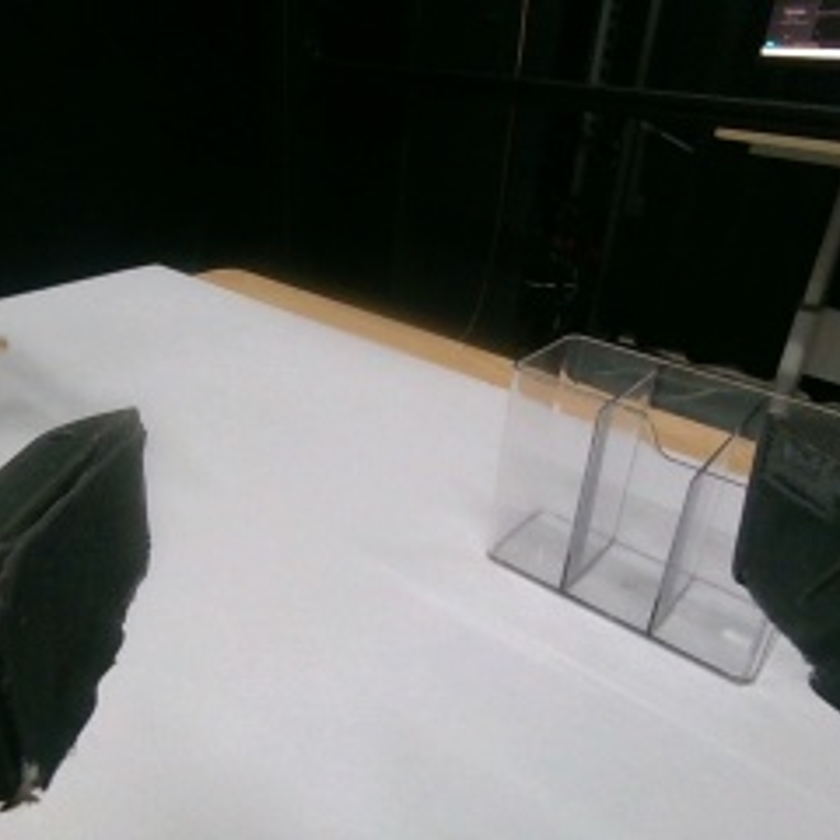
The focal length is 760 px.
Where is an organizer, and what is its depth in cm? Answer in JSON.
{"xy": [631, 428], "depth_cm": 30.1}
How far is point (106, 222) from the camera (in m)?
1.443
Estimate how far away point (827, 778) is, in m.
0.269
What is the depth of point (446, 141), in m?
1.502
